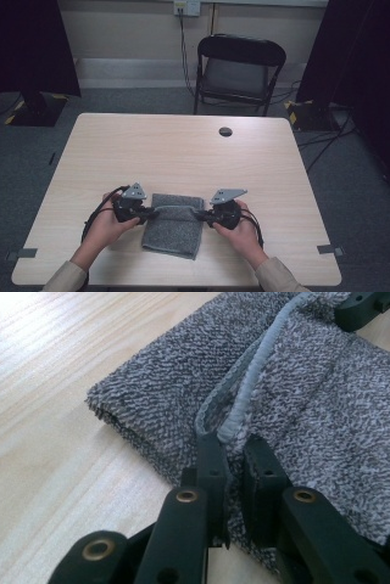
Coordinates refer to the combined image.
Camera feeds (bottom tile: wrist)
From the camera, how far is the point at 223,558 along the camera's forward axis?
0.093 m

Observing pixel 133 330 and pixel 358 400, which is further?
pixel 133 330

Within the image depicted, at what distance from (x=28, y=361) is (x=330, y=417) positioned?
15.1 centimetres

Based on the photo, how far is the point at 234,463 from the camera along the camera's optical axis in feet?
0.302

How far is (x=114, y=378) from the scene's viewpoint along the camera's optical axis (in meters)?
0.097

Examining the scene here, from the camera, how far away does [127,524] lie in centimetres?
10.8

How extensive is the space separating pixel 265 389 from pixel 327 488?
0.149ft

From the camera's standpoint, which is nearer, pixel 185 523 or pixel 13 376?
pixel 185 523

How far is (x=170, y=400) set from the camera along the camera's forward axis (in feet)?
0.322

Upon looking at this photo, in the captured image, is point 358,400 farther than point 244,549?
Yes

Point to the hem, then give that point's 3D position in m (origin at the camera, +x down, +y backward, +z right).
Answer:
(238, 416), at (-0.008, -0.097, 0.016)

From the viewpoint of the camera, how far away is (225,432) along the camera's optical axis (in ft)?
0.312

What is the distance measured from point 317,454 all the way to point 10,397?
0.141 metres

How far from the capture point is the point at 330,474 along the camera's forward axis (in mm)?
95

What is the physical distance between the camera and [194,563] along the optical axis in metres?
0.051

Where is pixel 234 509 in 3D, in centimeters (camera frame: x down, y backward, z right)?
(2.5, -9.1, 1.4)

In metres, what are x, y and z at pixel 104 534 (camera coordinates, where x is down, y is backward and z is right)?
(0.023, -0.063, -0.021)
